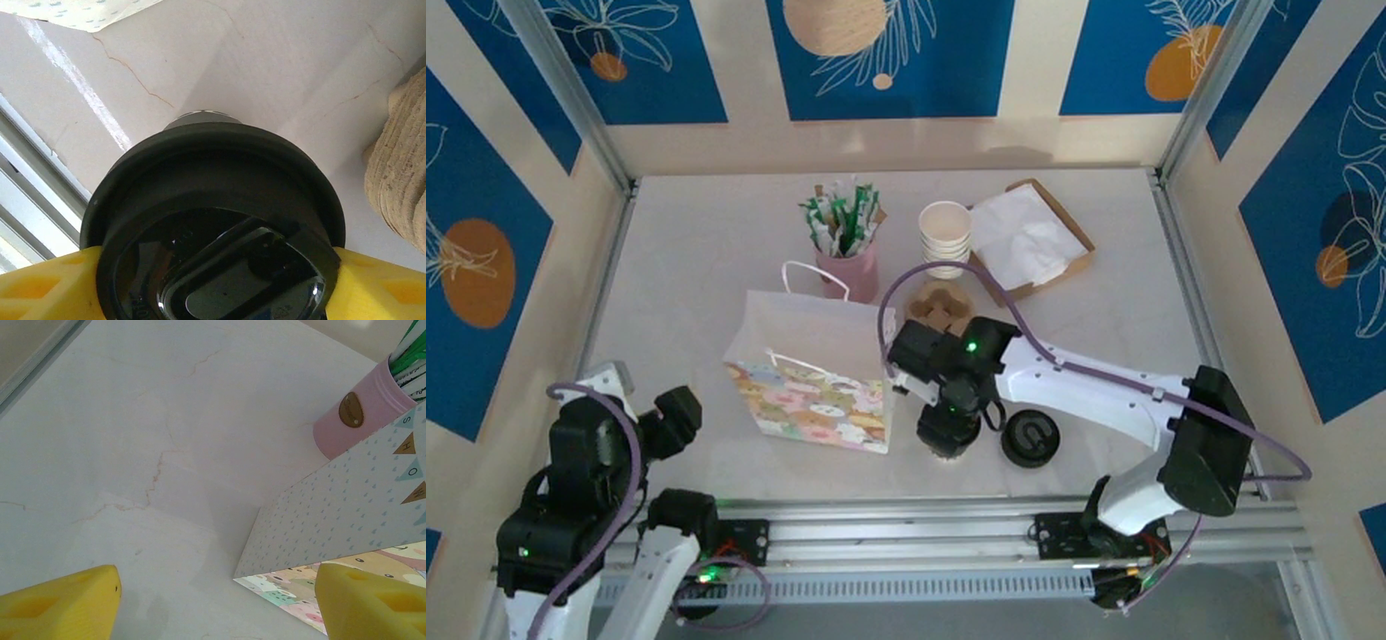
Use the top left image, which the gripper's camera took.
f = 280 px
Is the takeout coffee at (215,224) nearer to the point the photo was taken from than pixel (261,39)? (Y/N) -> Y
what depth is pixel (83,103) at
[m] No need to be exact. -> 0.18 metres
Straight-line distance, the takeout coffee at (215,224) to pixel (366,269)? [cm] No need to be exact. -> 4 centimetres
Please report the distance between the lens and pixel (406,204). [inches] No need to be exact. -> 5 inches
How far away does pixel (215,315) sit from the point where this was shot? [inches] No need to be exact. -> 3 inches
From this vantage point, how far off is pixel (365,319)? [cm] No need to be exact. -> 7 centimetres
